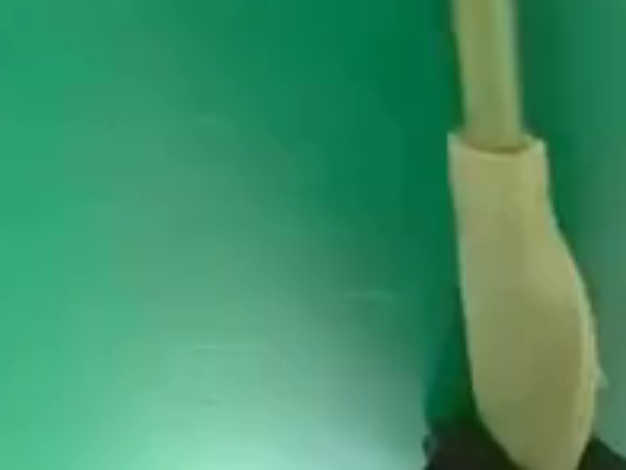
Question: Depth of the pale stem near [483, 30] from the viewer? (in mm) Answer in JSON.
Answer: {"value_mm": 77}

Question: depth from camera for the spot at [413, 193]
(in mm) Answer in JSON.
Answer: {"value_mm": 85}

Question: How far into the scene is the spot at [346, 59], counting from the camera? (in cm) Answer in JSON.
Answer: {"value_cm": 8}

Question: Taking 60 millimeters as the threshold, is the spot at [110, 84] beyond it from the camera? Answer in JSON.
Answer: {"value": true}

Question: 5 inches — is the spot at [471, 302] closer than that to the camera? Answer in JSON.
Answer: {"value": true}

